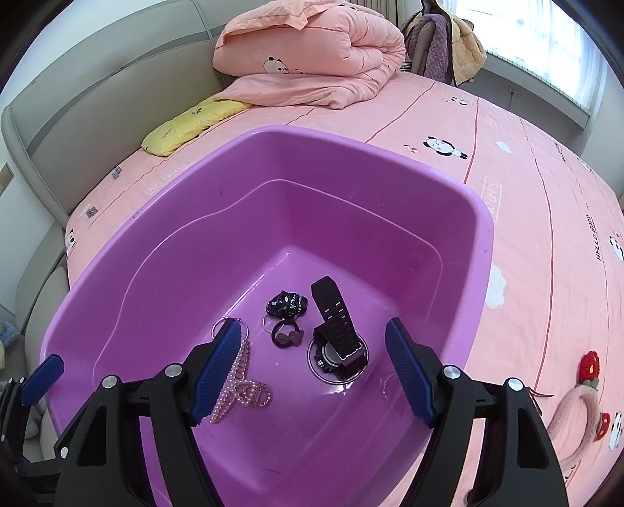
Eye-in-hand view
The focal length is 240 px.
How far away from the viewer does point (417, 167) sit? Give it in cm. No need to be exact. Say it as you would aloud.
Seventeen centimetres
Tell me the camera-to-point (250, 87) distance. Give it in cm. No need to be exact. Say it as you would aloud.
Sixty-eight centimetres
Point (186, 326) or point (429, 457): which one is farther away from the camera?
Point (186, 326)
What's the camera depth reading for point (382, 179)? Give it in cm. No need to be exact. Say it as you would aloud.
Twenty centimetres
